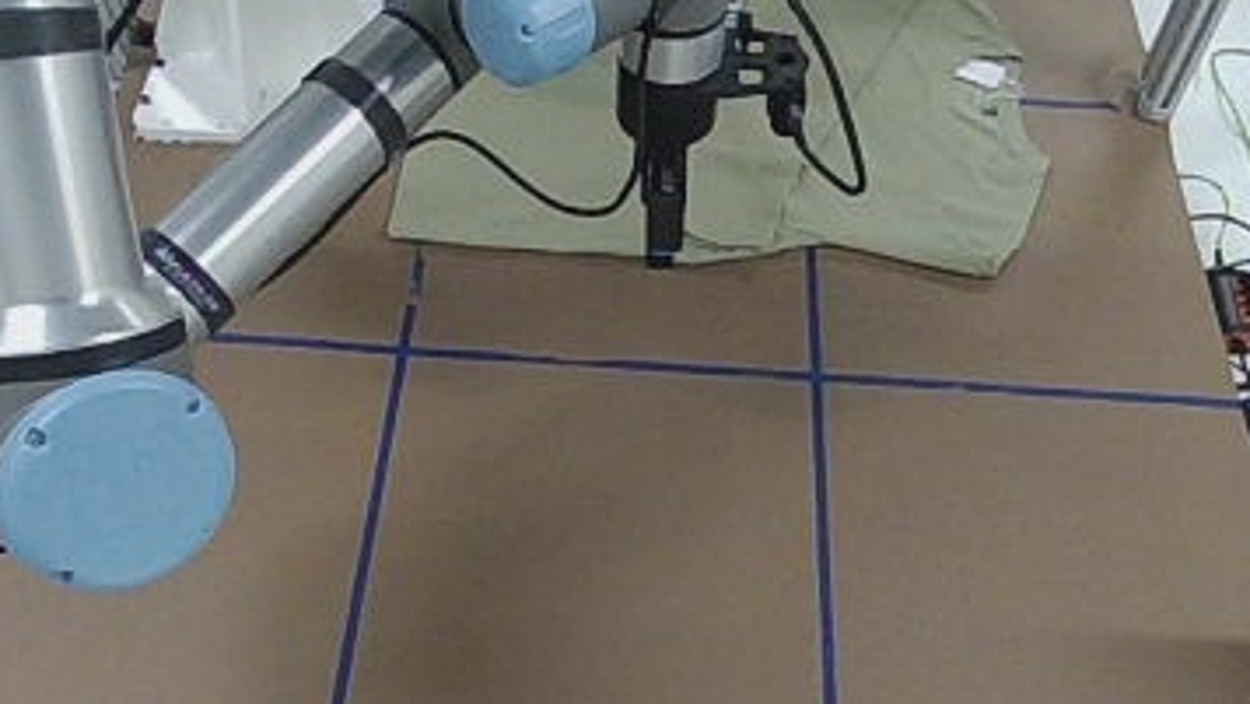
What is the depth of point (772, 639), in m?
1.077
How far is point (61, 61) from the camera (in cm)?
60.4
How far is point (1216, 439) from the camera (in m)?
1.192
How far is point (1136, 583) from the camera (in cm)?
111.0
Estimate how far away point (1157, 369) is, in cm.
124.0
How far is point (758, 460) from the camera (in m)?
1.179
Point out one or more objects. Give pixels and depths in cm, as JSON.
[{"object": "white shirt hang tag", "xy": [978, 71], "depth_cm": 147.3}]
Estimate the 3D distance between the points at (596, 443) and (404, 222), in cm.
32.6
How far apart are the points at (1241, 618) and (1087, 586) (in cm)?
12.6
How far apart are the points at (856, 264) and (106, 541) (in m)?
0.872
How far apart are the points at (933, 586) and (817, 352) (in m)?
0.260
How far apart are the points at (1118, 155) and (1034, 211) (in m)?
0.138
